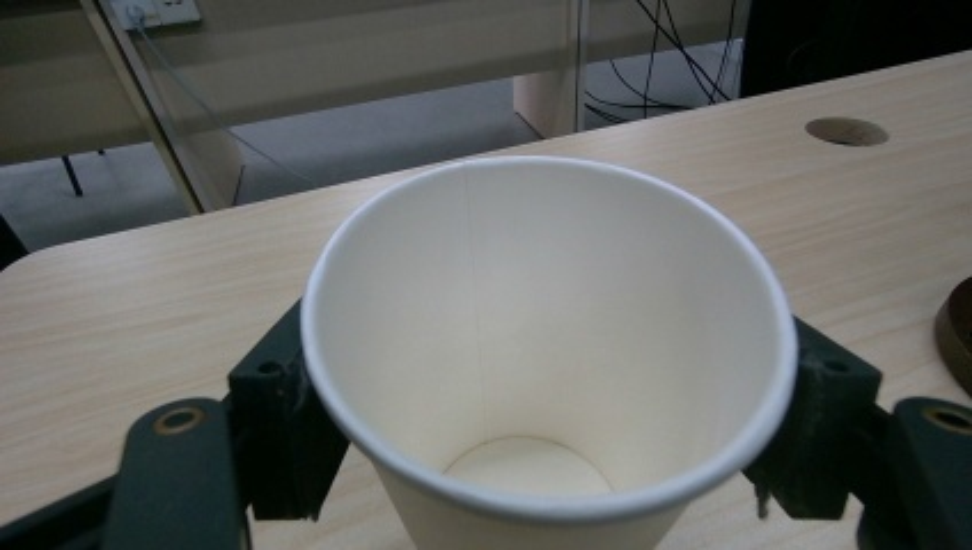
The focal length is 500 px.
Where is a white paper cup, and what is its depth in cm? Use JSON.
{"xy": [549, 321], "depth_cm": 12.8}
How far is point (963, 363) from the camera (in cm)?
17.6
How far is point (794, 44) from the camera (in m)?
1.187
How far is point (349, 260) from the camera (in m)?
0.083
